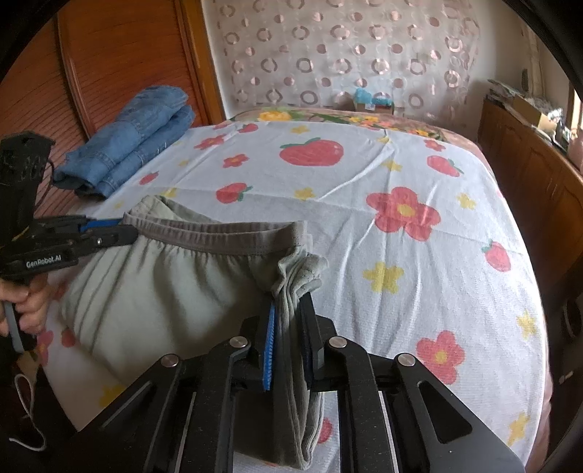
Is the bed seen at (x=400, y=174) nearer to the point the photo was taken from than the surface at (x=343, y=264)? Answer yes or no.
=> no
is the pants seen at (x=164, y=298) closer than 0.06 m to the camera
Answer yes or no.
=> no
Out of the surface at (x=131, y=266) and the surface at (x=162, y=320), which is closer in?
=> Should be the surface at (x=162, y=320).
Estimate the distance from the camera to the surface at (x=422, y=167).
=> Approximately 0.216 m.
